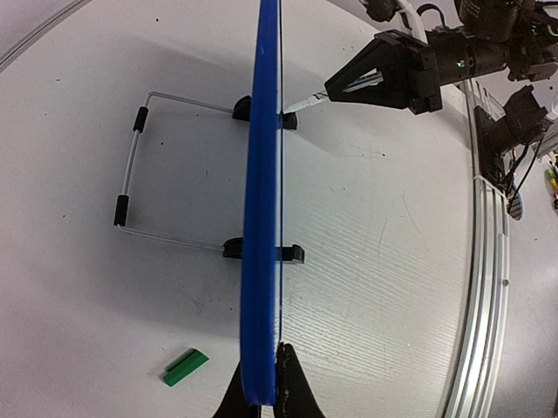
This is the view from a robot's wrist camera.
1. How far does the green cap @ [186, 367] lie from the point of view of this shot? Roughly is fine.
8 in
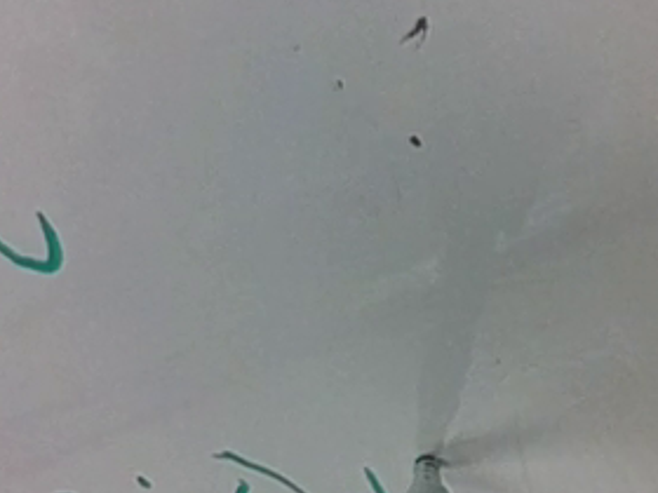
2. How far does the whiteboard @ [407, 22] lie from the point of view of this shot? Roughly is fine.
4 in
